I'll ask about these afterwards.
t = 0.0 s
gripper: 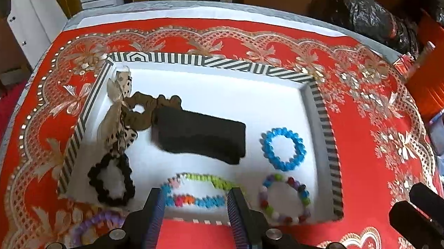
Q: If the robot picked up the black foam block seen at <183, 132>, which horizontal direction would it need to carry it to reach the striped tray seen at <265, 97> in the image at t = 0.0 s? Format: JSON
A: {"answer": "right"}
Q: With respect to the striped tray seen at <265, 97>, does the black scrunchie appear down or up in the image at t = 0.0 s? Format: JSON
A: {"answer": "down"}
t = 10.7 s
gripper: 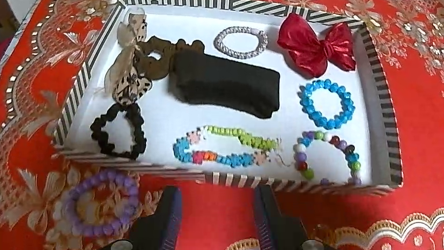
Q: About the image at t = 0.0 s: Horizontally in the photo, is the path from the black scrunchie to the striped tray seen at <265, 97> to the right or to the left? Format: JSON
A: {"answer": "right"}
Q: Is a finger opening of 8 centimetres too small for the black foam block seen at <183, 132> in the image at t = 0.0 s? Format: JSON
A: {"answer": false}
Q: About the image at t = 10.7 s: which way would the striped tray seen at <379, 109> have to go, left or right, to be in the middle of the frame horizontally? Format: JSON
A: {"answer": "left"}
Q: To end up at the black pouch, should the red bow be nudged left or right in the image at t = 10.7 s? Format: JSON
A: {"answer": "left"}
